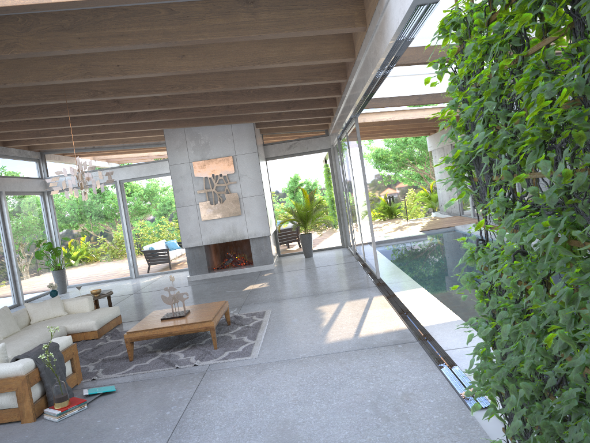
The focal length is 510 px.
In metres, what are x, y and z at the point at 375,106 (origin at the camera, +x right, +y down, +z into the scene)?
(1.93, -2.75, 12.21)

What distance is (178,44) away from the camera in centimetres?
511

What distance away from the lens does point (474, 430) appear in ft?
10.6

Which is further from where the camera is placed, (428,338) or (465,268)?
(465,268)

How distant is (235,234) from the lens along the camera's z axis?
1166 centimetres

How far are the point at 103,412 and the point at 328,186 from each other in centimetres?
992

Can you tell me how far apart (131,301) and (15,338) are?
11.8ft

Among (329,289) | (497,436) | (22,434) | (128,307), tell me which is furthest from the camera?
(128,307)

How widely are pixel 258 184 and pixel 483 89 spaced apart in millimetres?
9566

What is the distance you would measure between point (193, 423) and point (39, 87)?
573cm

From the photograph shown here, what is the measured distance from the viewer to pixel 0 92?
7.44 m

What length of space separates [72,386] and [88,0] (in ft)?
12.1

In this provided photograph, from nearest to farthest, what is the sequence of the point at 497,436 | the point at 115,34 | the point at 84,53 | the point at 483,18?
the point at 483,18 → the point at 497,436 → the point at 115,34 → the point at 84,53

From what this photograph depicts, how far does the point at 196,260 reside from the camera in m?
11.8

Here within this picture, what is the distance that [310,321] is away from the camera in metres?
6.50

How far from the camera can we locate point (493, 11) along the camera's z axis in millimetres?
1859

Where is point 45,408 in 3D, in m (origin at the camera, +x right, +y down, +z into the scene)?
(-2.28, 1.71, 4.67)

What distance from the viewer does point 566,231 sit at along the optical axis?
5.52ft

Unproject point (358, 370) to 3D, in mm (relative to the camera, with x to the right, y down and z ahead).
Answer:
(563, 1325, 4563)

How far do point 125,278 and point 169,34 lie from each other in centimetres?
1010

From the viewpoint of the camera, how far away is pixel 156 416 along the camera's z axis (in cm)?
420

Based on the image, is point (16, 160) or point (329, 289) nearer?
point (329, 289)

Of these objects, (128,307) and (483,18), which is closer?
(483,18)
